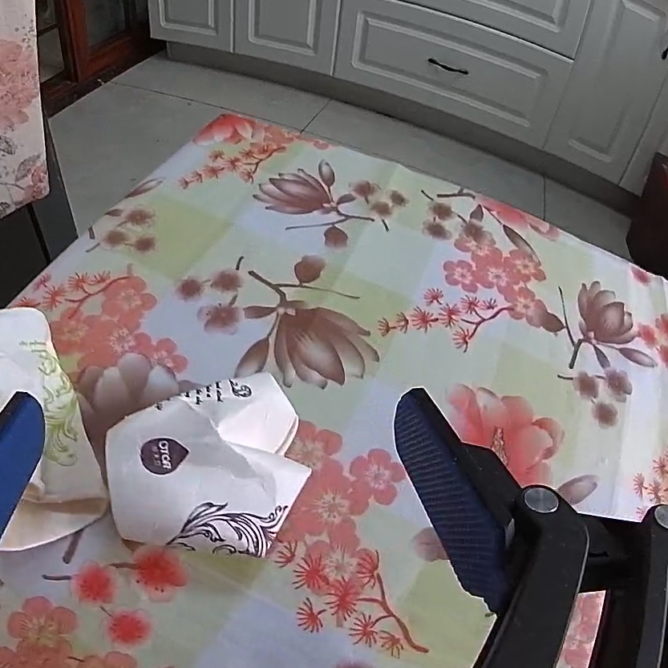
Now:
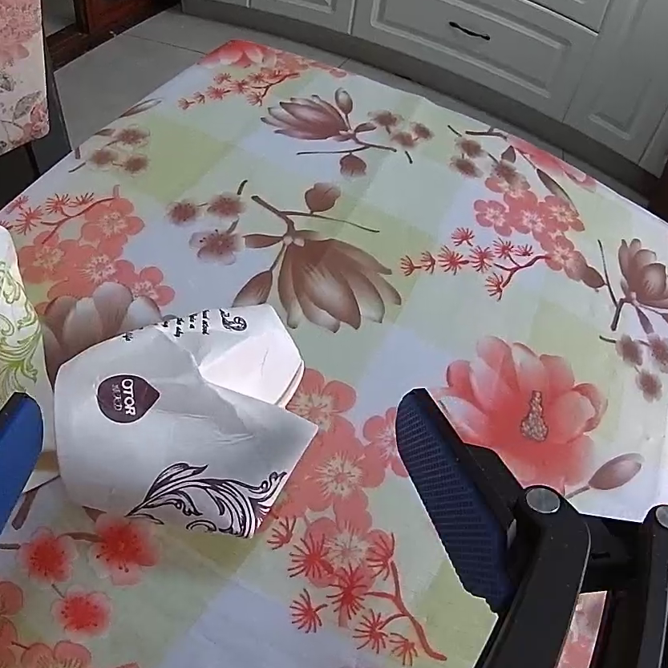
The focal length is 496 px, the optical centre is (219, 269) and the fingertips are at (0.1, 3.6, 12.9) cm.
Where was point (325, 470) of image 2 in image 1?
[320, 502]
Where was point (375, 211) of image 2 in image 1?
[356, 279]
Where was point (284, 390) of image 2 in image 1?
[282, 442]
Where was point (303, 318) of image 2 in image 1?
[296, 378]
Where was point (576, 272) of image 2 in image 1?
[537, 319]
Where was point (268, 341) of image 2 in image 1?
[268, 403]
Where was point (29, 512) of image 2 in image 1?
[76, 549]
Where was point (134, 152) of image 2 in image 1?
[143, 232]
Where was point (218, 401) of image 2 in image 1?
[233, 454]
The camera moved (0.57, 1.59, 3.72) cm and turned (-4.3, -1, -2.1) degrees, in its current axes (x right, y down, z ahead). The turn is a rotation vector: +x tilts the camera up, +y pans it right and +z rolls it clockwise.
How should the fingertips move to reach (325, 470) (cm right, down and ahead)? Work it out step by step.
In image 1: (320, 502)
Lens distortion: too large to triangulate
Estimated depth ≈ 15.4 cm
Right of the camera ≈ 3.6 cm
Down from the camera ≈ 6.7 cm
From the fingertips = (right, down, depth) - fingertips = (3.6, 6.7, 15.4) - (0.1, 3.6, 12.9) = (3.5, 3.1, 2.5) cm
Is that point where the fingertips would close? no
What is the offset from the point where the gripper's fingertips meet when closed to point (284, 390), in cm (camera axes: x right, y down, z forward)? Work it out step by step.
In image 1: (282, 442)
Lens distortion: too large to triangulate
Estimated depth ≈ 14.2 cm
Right of the camera = (x - centre x) × depth / focal length = (284 - 219) × 14.2 / 496 = 1.9 cm
Down from the camera = (y - centre y) × depth / focal length = (390 - 269) × 14.2 / 496 = 3.5 cm
From the fingertips = (right, down, depth) - fingertips = (1.9, 3.5, 14.2) - (0.1, 3.6, 12.9) = (1.8, -0.1, 1.3) cm
Is that point where the fingertips would close? maybe
